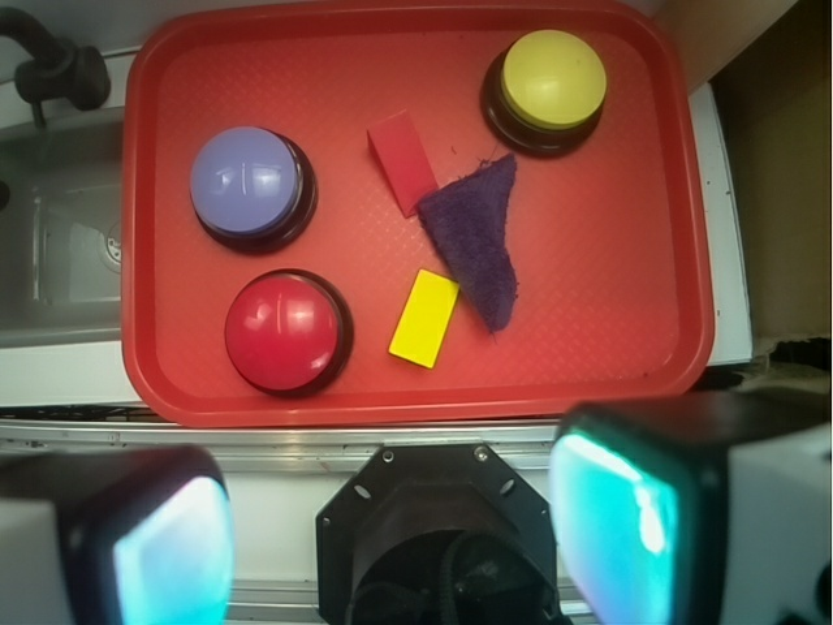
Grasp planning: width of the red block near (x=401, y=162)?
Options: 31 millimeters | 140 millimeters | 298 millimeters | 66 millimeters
31 millimeters
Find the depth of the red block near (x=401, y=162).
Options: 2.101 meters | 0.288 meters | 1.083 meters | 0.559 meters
0.288 meters
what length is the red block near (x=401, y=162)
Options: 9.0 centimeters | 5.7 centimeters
5.7 centimeters
